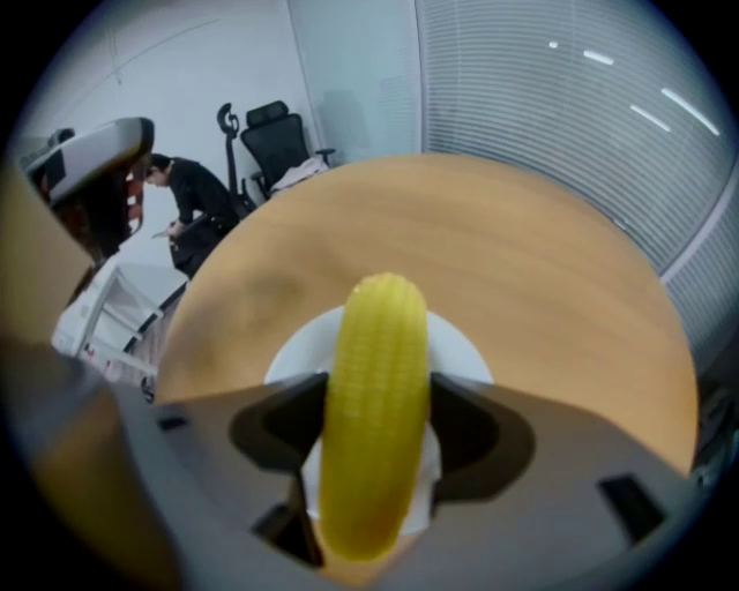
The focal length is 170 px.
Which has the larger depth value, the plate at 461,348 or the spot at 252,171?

The more distant is the spot at 252,171.

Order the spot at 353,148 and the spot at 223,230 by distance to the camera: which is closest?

Should be the spot at 223,230.

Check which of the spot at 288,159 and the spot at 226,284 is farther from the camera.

Probably the spot at 288,159.

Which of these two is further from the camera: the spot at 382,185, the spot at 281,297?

The spot at 382,185, it's more distant.

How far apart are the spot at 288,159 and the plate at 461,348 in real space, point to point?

My estimate is 68.1 in.

